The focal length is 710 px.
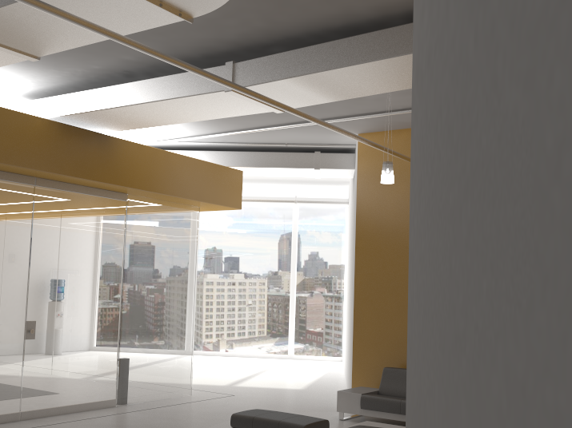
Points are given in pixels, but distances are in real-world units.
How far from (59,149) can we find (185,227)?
3.24 m

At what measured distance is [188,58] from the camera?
8.26 meters

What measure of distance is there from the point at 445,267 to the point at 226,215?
699 inches

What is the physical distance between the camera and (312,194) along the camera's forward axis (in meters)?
19.2

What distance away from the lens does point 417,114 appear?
133 inches

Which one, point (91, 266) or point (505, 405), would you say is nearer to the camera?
point (505, 405)

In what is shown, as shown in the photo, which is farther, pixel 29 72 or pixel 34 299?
pixel 34 299

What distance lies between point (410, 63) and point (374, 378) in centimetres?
593

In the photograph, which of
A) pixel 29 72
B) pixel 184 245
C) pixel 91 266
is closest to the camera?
pixel 29 72

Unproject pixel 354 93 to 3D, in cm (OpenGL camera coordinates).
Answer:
(75, 132, -786)

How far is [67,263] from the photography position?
33.0 feet

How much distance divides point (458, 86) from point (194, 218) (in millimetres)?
10312

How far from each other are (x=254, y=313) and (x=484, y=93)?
18.1m

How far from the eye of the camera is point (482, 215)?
6.08 ft

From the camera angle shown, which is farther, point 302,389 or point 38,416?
point 302,389

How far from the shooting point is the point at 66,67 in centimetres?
872

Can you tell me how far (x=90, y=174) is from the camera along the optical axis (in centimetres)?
982

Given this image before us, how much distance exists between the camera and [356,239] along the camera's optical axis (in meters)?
11.6

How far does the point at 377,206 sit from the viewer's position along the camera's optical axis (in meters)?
11.5

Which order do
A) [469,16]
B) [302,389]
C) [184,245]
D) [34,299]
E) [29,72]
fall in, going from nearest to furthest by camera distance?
1. [469,16]
2. [29,72]
3. [34,299]
4. [184,245]
5. [302,389]

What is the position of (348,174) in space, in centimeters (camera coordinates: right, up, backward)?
(118, 75, -1351)

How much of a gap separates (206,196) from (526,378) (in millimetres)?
10665

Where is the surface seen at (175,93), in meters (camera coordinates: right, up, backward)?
(-1.28, 1.40, -8.21)
